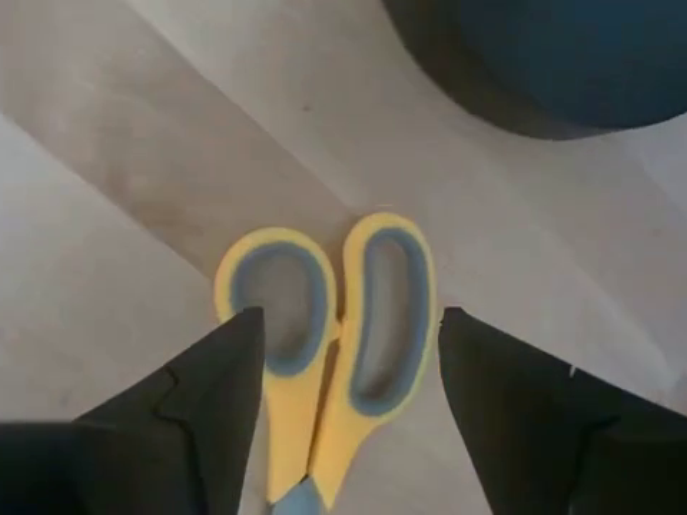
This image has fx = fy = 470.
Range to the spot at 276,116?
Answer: About 148 mm.
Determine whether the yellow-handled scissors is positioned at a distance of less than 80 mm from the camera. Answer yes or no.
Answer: No.
